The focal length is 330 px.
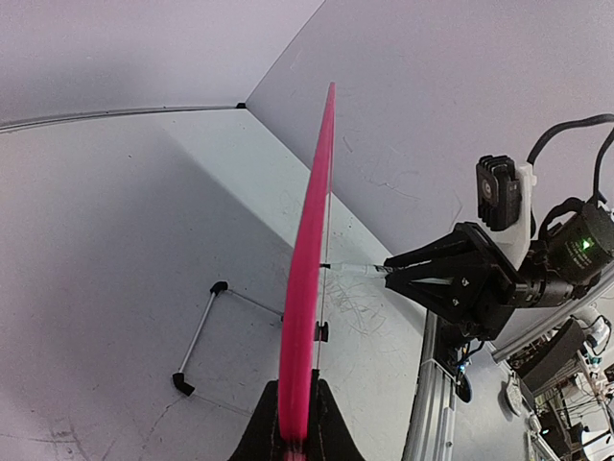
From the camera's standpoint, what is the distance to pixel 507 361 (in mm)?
870

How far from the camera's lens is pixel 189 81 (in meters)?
0.639

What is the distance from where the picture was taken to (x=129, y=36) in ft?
1.397

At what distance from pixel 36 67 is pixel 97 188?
21.3cm

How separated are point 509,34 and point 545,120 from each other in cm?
22.6

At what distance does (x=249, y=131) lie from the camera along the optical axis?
0.787 metres

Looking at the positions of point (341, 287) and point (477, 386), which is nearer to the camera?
point (341, 287)

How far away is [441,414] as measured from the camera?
48.1 cm

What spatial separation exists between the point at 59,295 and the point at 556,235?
475 millimetres

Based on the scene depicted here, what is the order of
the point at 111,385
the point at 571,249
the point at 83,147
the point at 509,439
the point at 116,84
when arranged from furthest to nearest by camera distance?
the point at 509,439, the point at 116,84, the point at 83,147, the point at 111,385, the point at 571,249

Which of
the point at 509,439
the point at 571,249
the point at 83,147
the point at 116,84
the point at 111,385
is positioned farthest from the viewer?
the point at 509,439

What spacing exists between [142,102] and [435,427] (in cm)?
80.9

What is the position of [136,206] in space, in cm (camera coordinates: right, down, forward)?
(-21.9, -2.5, 40.5)

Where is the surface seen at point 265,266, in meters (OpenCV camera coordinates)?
(-0.051, 0.064, 0.492)

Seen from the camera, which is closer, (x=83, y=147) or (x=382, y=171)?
(x=83, y=147)

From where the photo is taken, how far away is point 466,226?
0.904ft

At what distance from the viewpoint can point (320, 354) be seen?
0.430 metres

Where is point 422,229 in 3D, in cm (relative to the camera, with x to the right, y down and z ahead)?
(31.9, 1.2, 80.3)

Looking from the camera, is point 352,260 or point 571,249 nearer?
point 571,249

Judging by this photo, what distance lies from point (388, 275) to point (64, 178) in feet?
1.317

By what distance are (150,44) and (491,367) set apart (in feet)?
3.700

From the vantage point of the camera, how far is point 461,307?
24.6 cm

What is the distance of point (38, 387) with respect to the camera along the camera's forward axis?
0.627ft
